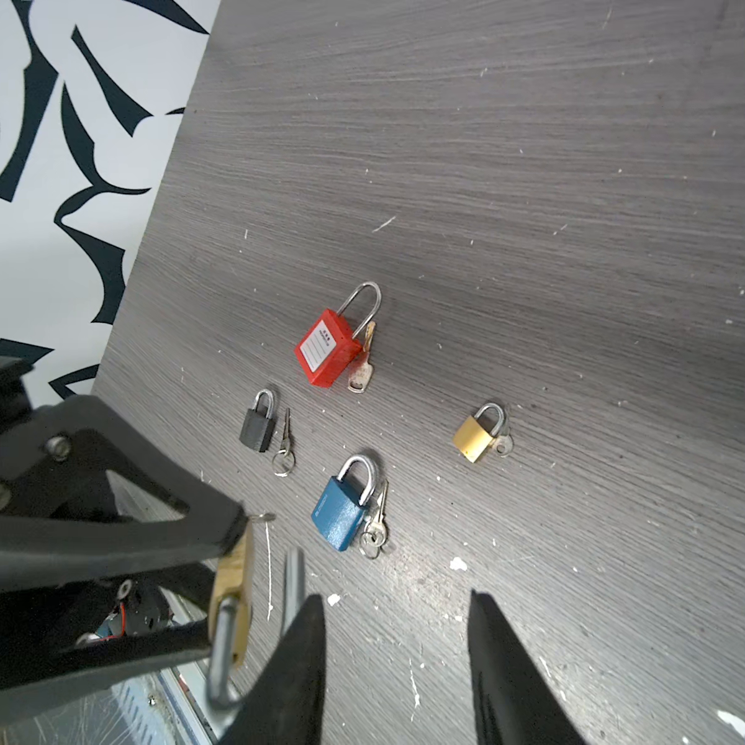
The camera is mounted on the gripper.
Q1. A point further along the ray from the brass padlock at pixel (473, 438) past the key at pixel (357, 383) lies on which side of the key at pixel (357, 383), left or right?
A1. left

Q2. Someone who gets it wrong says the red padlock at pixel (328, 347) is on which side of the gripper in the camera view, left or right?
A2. right

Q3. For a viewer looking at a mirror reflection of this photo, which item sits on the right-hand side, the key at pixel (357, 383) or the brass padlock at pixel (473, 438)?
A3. the key

